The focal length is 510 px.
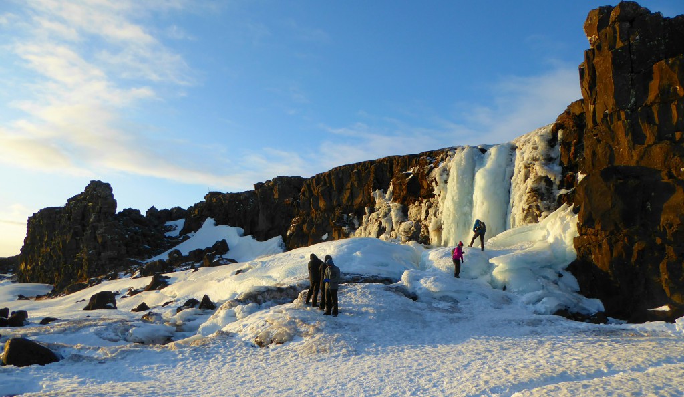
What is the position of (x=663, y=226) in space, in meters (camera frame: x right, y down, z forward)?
(11.35, 0.98, 18.12)

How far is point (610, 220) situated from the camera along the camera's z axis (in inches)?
761

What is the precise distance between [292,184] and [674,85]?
46.5 metres

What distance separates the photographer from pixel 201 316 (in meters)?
19.3

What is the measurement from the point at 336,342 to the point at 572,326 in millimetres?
6810

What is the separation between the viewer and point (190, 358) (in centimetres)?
1195

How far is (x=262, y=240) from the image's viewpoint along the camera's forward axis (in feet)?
196

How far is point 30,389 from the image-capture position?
9.58m

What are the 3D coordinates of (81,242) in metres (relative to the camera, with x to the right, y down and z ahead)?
(-32.57, 5.56, 64.31)

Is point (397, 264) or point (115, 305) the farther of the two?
point (115, 305)

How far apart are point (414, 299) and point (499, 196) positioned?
14.3 metres

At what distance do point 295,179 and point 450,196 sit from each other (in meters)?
32.1

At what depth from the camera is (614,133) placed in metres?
20.9

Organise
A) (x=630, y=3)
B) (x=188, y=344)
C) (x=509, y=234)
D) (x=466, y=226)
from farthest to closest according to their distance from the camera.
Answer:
(x=466, y=226) > (x=509, y=234) > (x=630, y=3) > (x=188, y=344)

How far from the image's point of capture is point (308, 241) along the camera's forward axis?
51.6 meters

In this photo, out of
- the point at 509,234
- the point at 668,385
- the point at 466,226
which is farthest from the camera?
the point at 466,226

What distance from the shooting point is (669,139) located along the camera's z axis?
1891 cm

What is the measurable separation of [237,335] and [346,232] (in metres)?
33.3

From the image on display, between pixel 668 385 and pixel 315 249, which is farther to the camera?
pixel 315 249

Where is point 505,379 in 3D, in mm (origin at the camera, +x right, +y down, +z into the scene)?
(2848, 3138, 8922)

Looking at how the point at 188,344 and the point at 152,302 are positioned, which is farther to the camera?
the point at 152,302

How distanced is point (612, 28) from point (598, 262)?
31.9 feet

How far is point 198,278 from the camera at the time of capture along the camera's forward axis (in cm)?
3388
